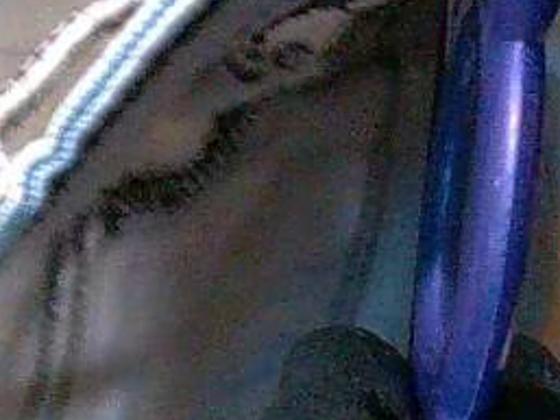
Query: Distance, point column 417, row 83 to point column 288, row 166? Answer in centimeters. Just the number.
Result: 1.9
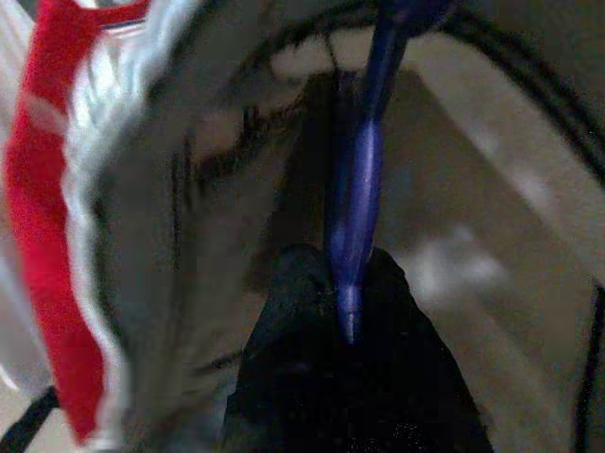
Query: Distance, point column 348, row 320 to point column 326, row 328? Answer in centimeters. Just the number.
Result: 0.5
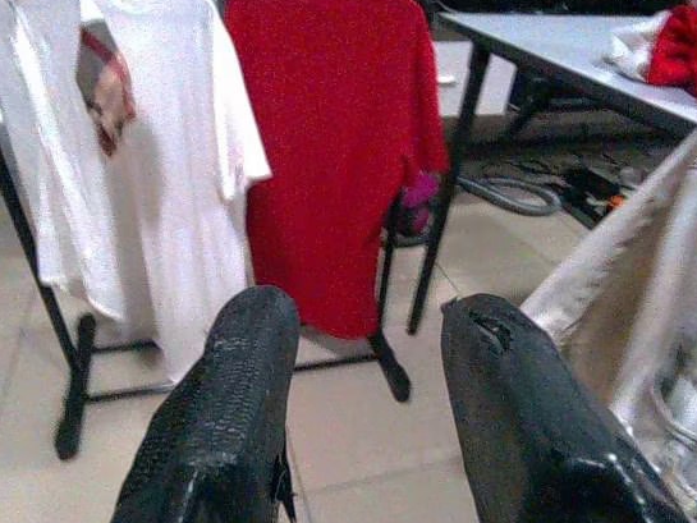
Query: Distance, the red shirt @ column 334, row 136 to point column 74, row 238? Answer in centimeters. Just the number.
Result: 44.8
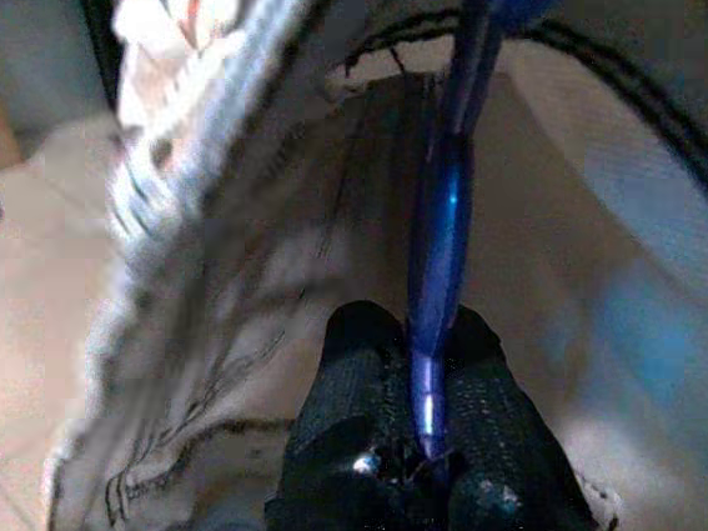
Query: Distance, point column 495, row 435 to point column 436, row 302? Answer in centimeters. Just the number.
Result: 1.8
